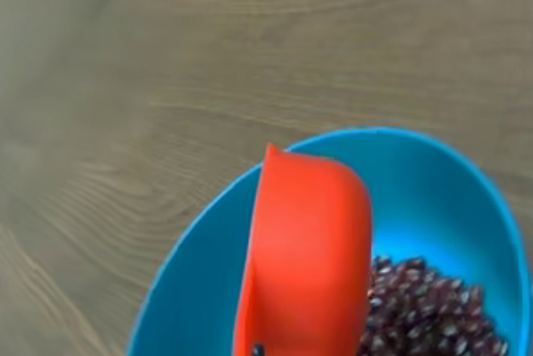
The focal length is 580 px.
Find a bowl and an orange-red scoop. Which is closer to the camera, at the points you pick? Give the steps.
Bowl: pixel (443, 216), depth ≈ 23.7 cm
Orange-red scoop: pixel (301, 317), depth ≈ 13.5 cm
Comparison: 13.5 < 23.7
Closer to the camera: orange-red scoop
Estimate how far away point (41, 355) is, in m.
0.49
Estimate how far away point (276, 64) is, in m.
0.51
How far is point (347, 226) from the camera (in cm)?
14.0
